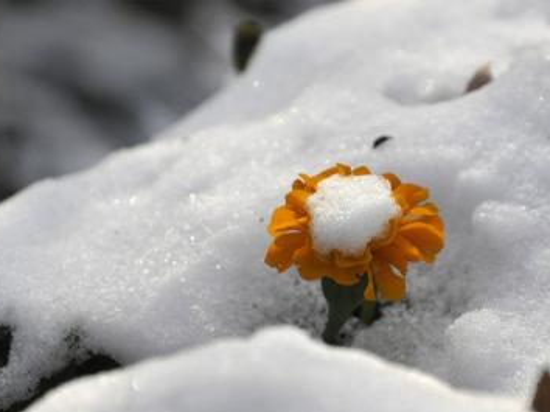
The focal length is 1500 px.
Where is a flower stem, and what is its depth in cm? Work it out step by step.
Location: (341, 305)
Opposite edges: (327, 342), (362, 275)
Apparent size = sqrt((362 - 327)**2 + (342 - 275)**2) = 76 px
True size ~ 2.0 cm
Depth = focal length * true size / apparent size = 1500 * 2.0 / 76 = 39.5 cm
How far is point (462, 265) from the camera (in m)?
0.432
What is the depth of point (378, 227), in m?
0.389
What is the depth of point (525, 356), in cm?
38.6
